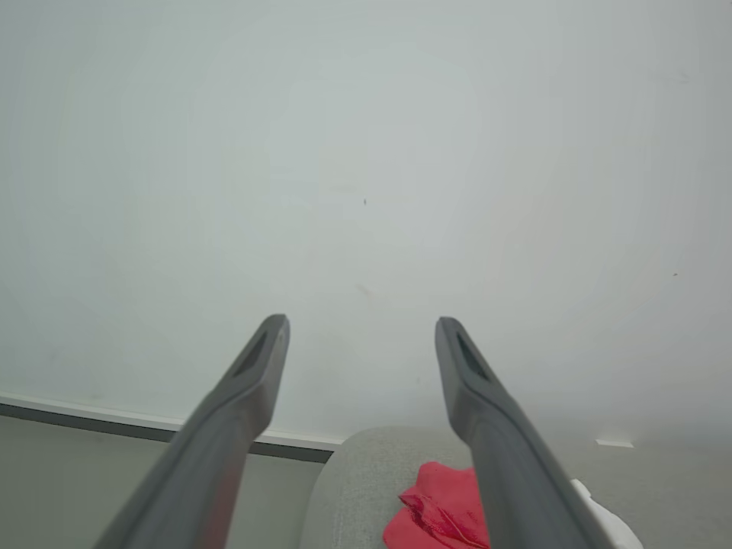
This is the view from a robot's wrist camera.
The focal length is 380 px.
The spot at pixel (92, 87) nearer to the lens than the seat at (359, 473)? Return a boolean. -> false
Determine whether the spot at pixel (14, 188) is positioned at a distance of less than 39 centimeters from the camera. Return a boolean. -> false
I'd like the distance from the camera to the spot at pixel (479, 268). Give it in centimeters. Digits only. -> 64.5
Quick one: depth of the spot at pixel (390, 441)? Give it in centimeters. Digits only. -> 48.3
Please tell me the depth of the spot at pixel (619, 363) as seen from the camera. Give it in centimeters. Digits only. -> 69.2
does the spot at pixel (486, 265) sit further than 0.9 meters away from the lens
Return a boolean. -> false
